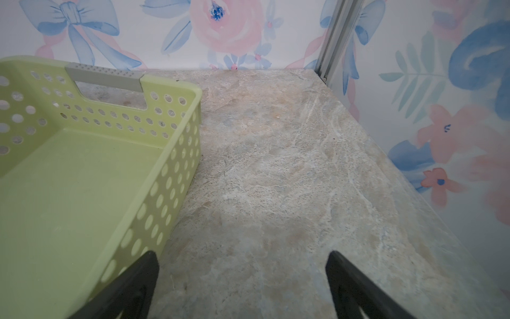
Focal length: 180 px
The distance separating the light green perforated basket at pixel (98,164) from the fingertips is 21.2 centimetres.
